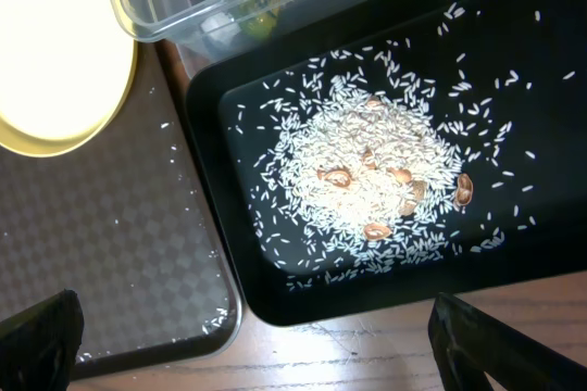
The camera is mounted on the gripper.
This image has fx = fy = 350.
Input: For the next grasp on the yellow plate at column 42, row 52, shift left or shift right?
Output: Left.
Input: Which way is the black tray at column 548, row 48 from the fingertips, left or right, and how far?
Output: Right: 18.4 centimeters.
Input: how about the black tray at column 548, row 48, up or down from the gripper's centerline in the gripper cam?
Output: Up.
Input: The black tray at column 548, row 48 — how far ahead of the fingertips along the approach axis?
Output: Roughly 16.6 centimeters.
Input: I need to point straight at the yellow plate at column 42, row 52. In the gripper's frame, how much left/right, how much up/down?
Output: Left: 18.6 centimeters, up: 5.7 centimeters.
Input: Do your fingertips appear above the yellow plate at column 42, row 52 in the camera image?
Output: No.
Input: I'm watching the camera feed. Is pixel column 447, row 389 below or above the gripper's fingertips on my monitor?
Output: Below.
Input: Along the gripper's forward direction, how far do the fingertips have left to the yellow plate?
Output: Roughly 25.9 centimeters.
